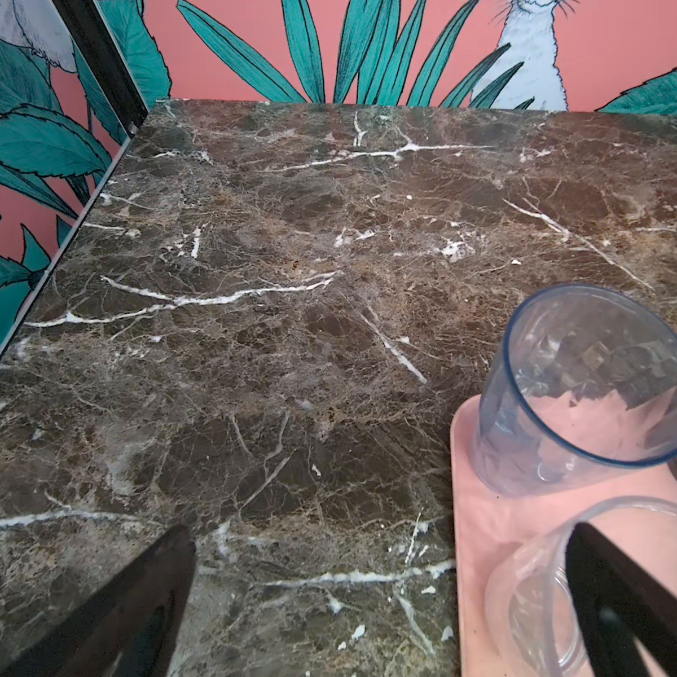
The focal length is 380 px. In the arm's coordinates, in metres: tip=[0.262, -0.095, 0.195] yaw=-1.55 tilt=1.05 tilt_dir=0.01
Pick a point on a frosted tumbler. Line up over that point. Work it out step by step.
Frosted tumbler: at (539, 447)
Spot straight below the gripper: (366, 577)
Error right in the image ≈ 0.073 m
Error up in the image ≈ 0.039 m
Image right, in the arm's axes = (cos(yaw), sin(yaw)) = (cos(-1.55), sin(-1.55)) = (0.021, -1.000)
Image up, in the arm's axes = (-sin(yaw), cos(yaw)) = (1.000, 0.021)
Move = error right * image right + error up * image up = 0.073 * (0.021, -1.000) + 0.039 * (1.000, 0.021) = (0.041, -0.072) m
Goal = tip + move = (0.262, -0.095) + (0.041, -0.072) = (0.303, -0.167) m
Distance to move = sqrt(0.041^2 + (-0.072)^2) = 0.083 m
Already lined up (within 0.02 m)? 0.083 >= 0.02, so no
